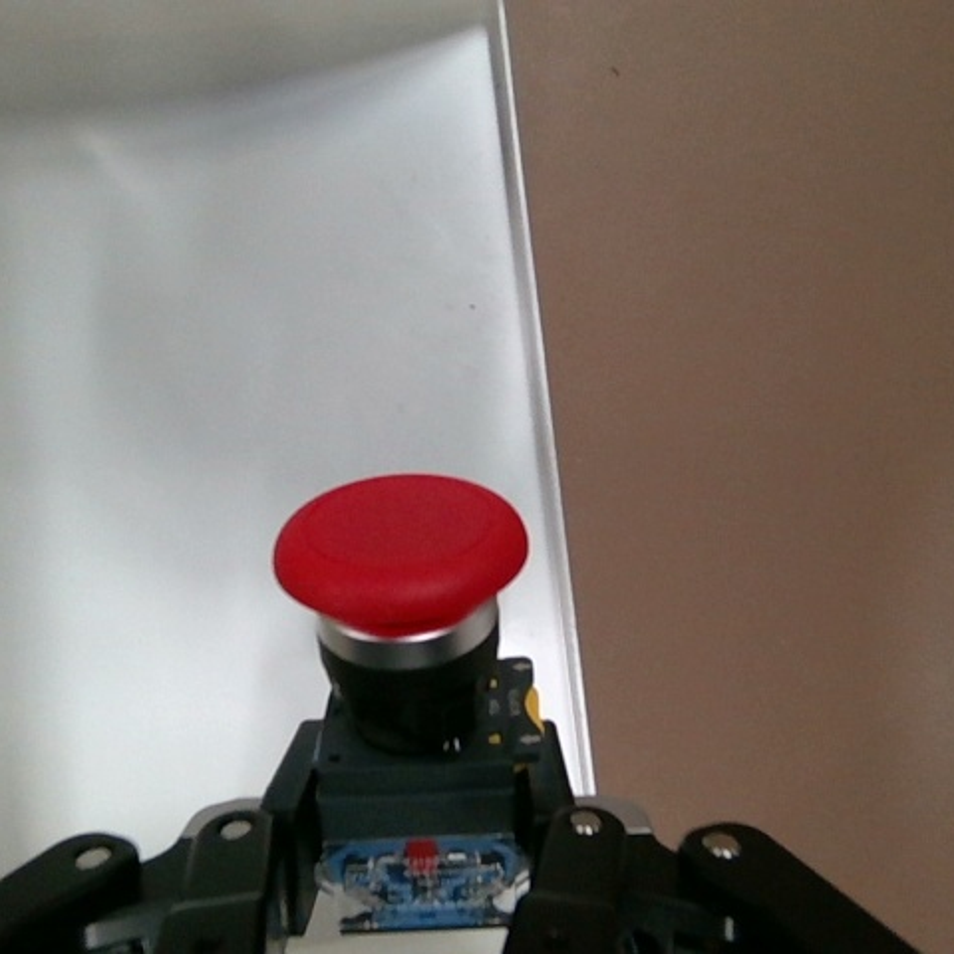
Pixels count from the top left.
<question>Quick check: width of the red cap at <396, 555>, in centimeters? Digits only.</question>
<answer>4</answer>
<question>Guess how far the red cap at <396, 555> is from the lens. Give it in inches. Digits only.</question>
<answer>4</answer>
